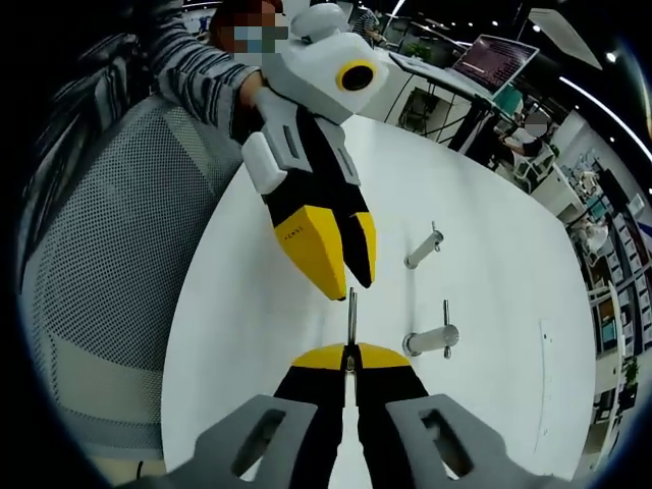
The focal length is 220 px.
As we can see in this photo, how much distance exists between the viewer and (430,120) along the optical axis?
1.90m

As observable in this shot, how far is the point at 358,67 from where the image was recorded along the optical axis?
0.10 m

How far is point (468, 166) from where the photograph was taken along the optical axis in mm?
451

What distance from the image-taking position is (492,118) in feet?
4.76

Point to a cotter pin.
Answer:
(352, 310)

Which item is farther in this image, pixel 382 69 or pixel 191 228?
pixel 191 228

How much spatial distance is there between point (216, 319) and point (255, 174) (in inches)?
5.84

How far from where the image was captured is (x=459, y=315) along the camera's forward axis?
0.24 m

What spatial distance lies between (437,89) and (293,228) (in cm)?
202.5

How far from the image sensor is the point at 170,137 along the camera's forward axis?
0.17 meters

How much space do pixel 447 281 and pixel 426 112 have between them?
252.7cm

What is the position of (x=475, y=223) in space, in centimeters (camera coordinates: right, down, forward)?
(24.8, -4.6, 33.6)

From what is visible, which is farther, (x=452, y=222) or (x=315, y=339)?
(x=452, y=222)

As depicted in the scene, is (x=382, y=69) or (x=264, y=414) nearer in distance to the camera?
(x=264, y=414)

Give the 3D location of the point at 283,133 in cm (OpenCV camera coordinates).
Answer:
(-3.0, -6.3, 10.4)

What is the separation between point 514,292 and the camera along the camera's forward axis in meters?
0.28

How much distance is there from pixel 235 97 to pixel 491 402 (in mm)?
429

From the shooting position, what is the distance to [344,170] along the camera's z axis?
14.3cm
